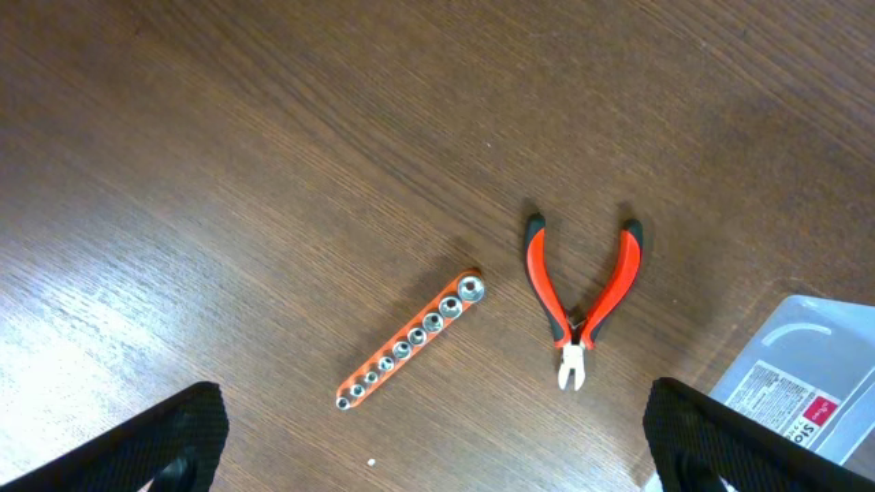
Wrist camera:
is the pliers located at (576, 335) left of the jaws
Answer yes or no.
No.
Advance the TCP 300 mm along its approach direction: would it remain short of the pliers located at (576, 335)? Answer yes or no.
No.
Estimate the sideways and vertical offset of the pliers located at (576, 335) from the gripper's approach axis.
86 mm right, then 97 mm down.
